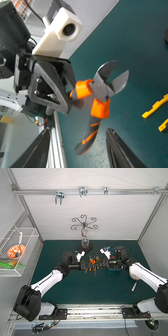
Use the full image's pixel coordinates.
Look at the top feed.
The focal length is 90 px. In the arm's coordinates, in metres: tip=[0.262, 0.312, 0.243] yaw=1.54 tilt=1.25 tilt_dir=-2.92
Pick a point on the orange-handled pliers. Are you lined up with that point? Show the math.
Orange-handled pliers: at (100, 108)
Going straight down, the gripper lands at: (130, 155)
Gap right in the image ≈ 0.023 m (measured in the arm's xy plane; from this camera angle, the point appears left of the landing spot)
Gap up in the image ≈ 0.028 m
Image right, in the arm's axes = (cos(yaw), sin(yaw)) = (cos(1.54), sin(1.54)) = (0.031, 1.000)
Image up, in the arm's axes = (-sin(yaw), cos(yaw)) = (-1.000, 0.031)
Move = gap right * image right + gap up * image up = 0.023 * (0.031, 1.000) + 0.028 * (-1.000, 0.031) = (-0.027, 0.024) m
Goal = tip + move = (0.262, 0.312) + (-0.027, 0.024) = (0.235, 0.336) m
Distance to move = sqrt((-0.027)^2 + 0.024^2) = 0.036 m
Lined up (within 0.02 m)? 0.036 >= 0.02, so no
